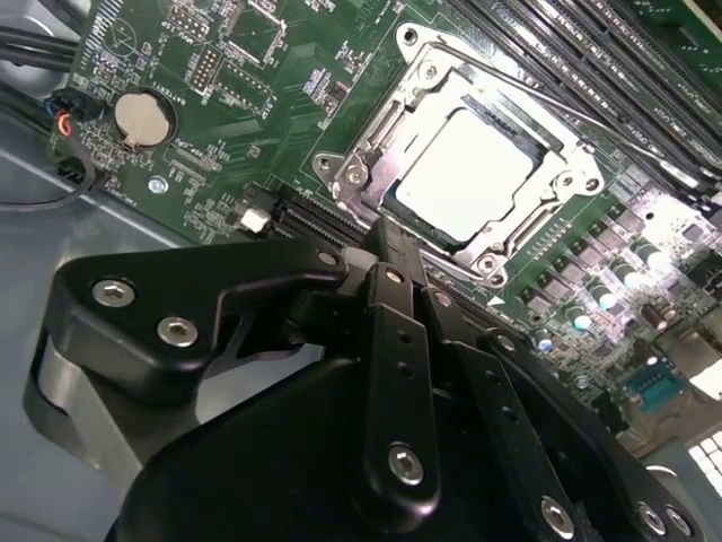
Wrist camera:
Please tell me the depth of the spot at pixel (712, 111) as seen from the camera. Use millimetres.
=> 167 millimetres
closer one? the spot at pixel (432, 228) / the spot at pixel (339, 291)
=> The spot at pixel (339, 291)
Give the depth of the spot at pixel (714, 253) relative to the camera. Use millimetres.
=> 199 millimetres
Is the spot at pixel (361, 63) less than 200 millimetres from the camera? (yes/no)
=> Yes
